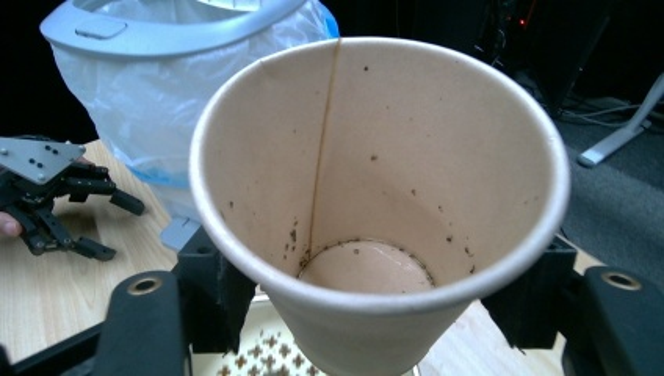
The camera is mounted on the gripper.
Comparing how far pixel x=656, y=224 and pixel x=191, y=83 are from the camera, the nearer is pixel x=191, y=83.
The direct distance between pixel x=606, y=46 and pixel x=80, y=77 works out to 7.2 feet.
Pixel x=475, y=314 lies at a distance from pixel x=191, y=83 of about 1.1 feet.
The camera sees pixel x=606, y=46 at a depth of 5.5 feet.
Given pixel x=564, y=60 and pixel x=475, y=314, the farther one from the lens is pixel x=564, y=60.
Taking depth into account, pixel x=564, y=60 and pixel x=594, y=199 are 2.1 feet apart.
